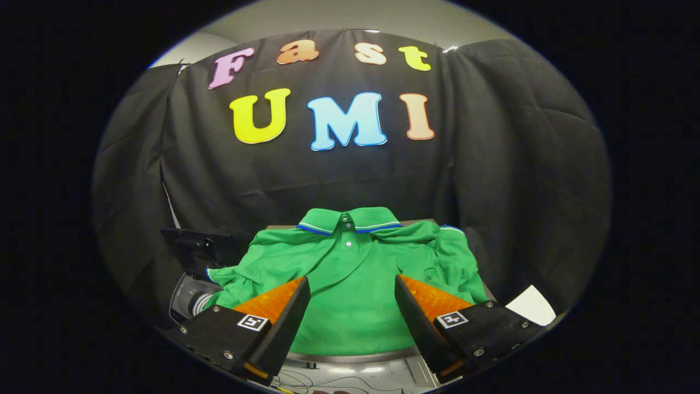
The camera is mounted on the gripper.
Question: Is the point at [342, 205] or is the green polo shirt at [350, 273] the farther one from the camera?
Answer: point at [342, 205]

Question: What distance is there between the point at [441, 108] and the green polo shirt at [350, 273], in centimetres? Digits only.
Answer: 105

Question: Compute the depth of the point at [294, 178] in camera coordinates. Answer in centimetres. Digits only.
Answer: 85

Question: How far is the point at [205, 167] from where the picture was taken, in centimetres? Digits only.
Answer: 68

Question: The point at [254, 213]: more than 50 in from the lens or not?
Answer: No.

